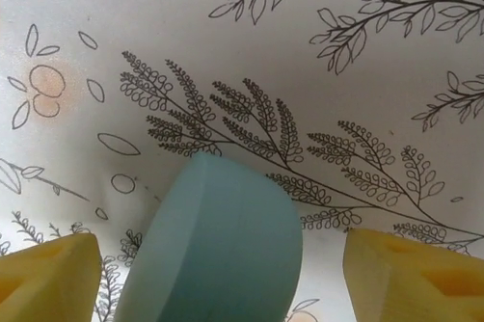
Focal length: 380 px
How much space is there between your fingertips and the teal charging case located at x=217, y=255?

About 1.0 inches.

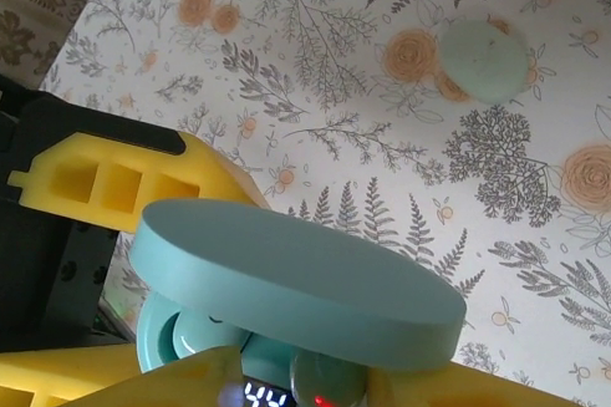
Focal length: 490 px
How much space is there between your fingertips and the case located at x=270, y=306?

About 1.2 inches.

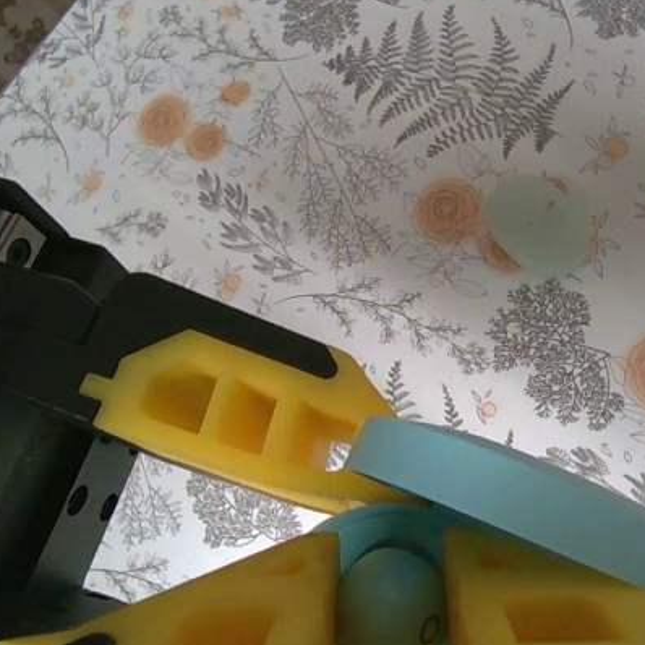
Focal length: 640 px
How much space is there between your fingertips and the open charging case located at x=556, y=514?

About 1.2 inches.

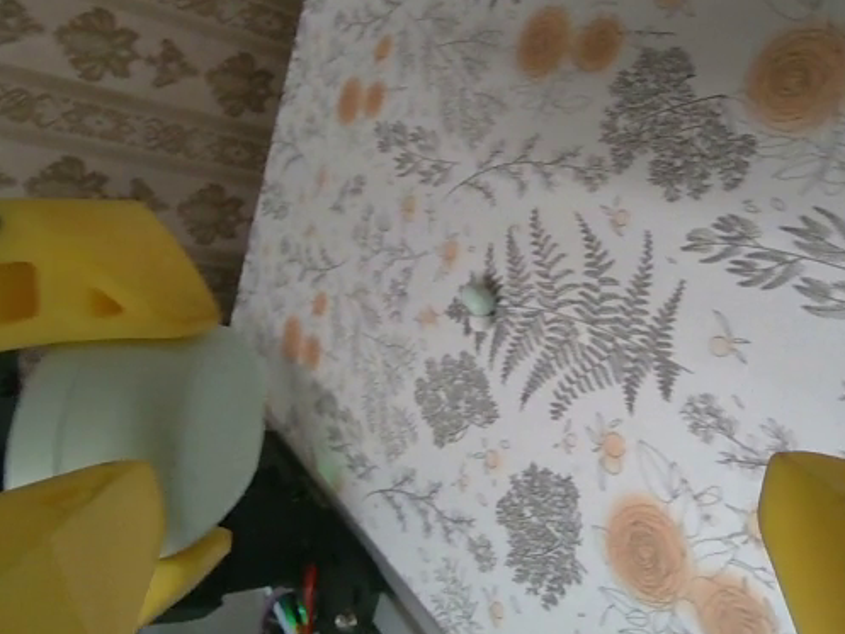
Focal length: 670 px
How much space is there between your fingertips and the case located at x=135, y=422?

About 2.0 inches.

